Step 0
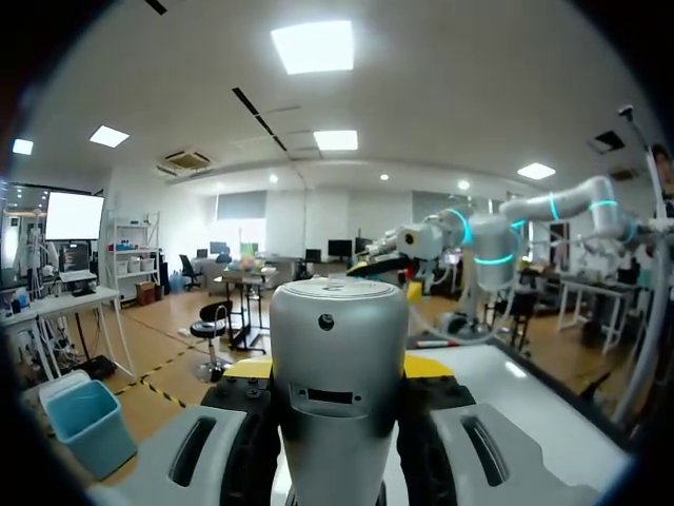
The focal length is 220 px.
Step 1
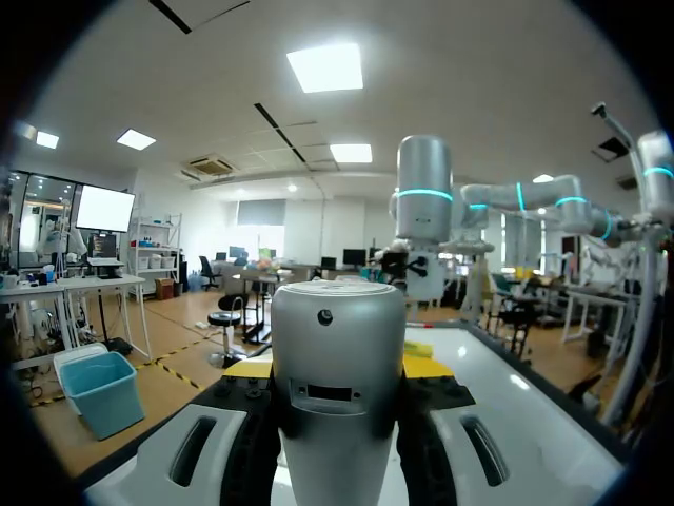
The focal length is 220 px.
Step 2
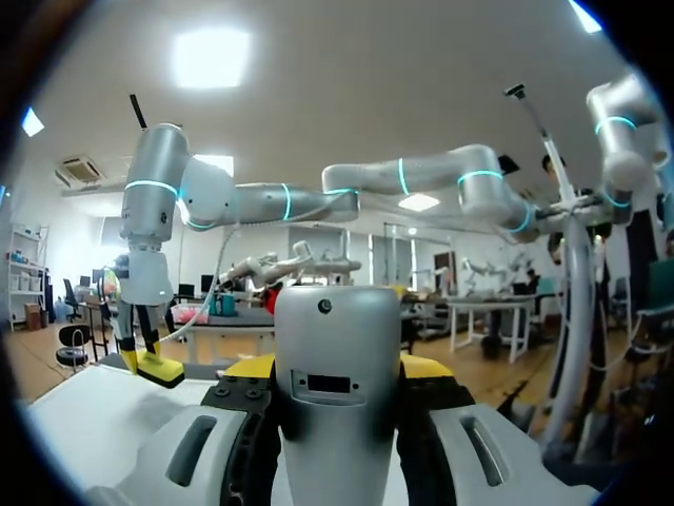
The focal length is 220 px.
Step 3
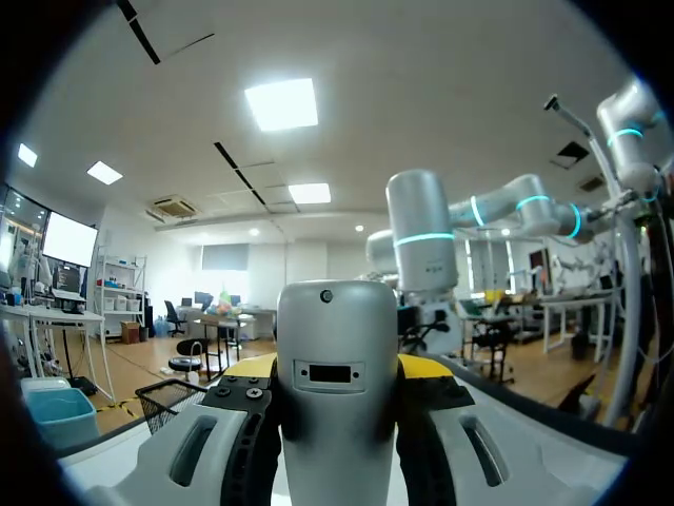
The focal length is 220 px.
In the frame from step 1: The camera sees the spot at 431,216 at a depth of 0.33 metres.
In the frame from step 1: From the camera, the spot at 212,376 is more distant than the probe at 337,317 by 1.32 metres.
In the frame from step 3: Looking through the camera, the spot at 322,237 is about 5.17 metres away.
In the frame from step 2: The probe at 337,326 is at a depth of 0.07 metres.
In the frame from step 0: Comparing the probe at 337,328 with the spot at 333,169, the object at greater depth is the spot at 333,169.
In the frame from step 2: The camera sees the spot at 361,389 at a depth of 0.07 metres.
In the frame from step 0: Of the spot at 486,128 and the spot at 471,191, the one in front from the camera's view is the spot at 486,128.
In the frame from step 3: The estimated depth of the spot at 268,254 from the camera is 4.95 metres.
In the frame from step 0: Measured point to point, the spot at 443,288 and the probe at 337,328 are 4.80 metres apart.
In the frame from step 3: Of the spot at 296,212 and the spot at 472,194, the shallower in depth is the spot at 472,194.
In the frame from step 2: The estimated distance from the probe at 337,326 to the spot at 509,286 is 3.72 metres.
